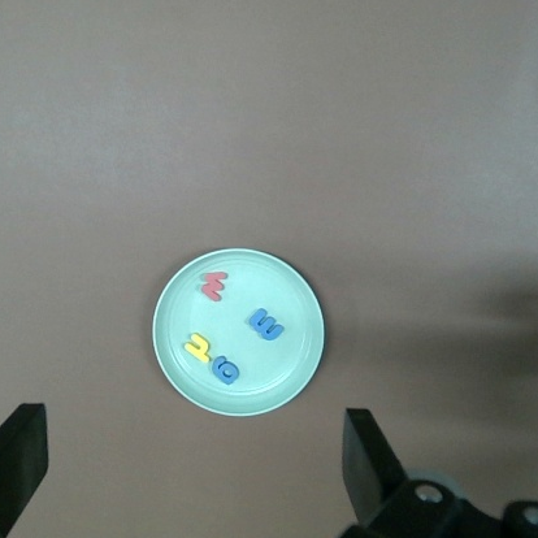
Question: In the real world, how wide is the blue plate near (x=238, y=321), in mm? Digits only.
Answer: 197

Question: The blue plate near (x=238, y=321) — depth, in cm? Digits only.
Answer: 60.4

